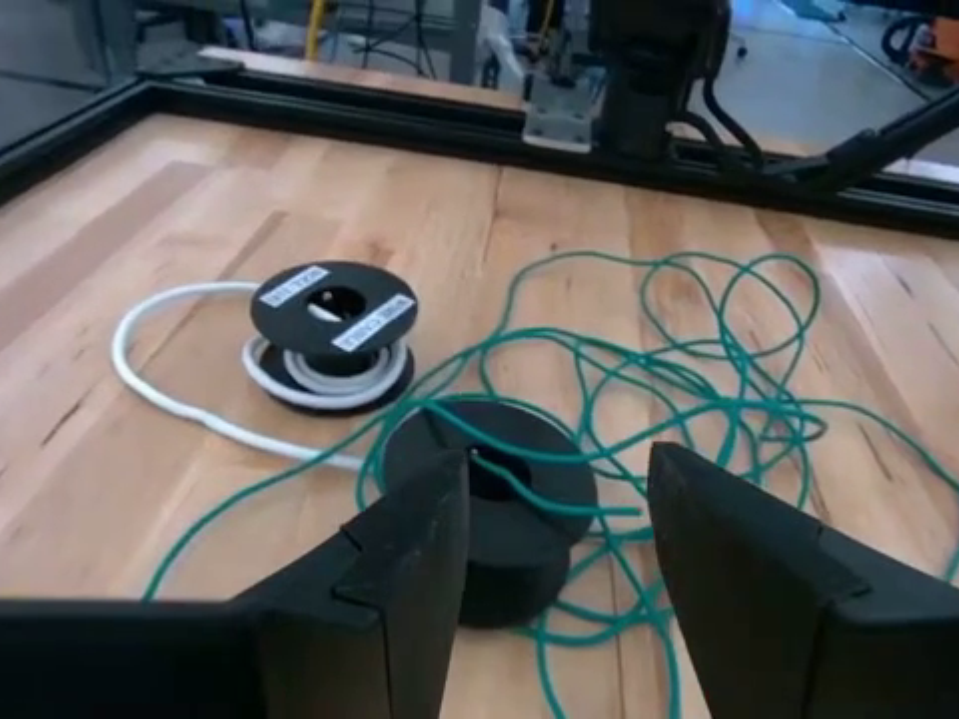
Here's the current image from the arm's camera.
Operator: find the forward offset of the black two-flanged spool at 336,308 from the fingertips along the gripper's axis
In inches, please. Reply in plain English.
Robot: The axial distance from the jaws to the black two-flanged spool at 336,308 is 6.8 inches.
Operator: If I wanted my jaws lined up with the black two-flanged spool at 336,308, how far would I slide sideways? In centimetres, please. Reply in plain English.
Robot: The TCP must translate sideways to align with the black two-flanged spool at 336,308, by 8.0 centimetres to the left.
